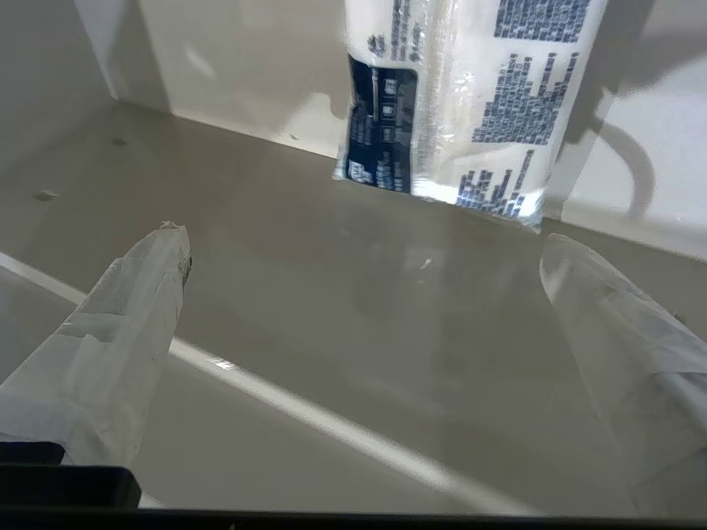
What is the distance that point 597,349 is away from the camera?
0.371 feet

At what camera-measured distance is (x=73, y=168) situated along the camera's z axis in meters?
0.30

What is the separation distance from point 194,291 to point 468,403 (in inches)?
5.46

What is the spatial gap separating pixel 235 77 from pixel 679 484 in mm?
295

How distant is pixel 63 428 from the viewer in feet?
0.24

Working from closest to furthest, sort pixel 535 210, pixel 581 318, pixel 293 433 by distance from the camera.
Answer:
pixel 581 318 → pixel 293 433 → pixel 535 210

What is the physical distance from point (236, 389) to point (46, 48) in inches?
10.30

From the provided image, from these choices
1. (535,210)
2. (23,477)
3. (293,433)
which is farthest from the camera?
(535,210)

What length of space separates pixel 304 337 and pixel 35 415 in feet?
0.48

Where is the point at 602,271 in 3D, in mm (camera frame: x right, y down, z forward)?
(62, 2, 123)

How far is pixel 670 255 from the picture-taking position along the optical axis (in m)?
0.24

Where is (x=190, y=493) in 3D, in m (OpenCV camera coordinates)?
(-0.062, 0.086, 0.175)

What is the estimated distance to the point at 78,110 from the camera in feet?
1.09

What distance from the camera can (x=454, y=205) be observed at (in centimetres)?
27.1

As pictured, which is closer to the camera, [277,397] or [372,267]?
[277,397]

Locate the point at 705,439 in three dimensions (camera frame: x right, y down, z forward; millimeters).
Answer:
(59, 29, 82)

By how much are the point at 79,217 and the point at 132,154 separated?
65 mm

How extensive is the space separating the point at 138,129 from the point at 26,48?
7.9 cm

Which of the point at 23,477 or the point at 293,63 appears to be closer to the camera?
the point at 23,477

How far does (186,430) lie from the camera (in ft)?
0.62

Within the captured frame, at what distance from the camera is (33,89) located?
297 millimetres

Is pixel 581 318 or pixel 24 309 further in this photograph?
pixel 24 309

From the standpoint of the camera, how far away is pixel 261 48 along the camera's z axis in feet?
0.90
